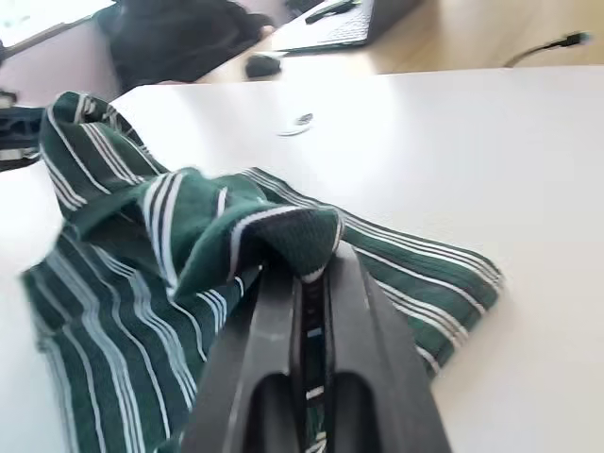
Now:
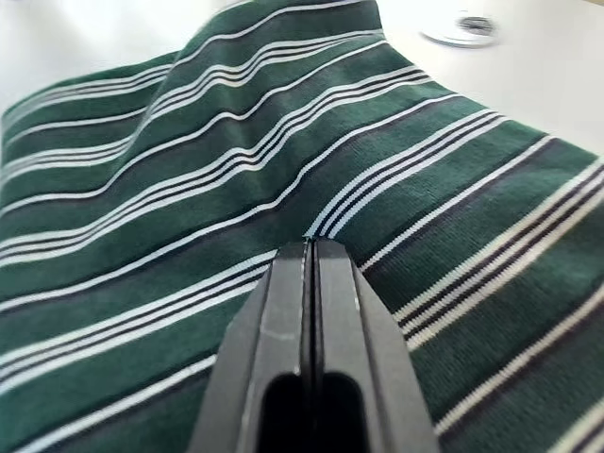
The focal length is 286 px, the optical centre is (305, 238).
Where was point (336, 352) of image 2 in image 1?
on the gripper
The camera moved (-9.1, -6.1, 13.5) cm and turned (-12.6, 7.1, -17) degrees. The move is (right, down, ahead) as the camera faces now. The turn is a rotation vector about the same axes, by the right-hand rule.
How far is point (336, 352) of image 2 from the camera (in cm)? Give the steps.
Match in image 1: it moves with the camera, so can't triangulate
Estimated depth ~ 5.5 cm
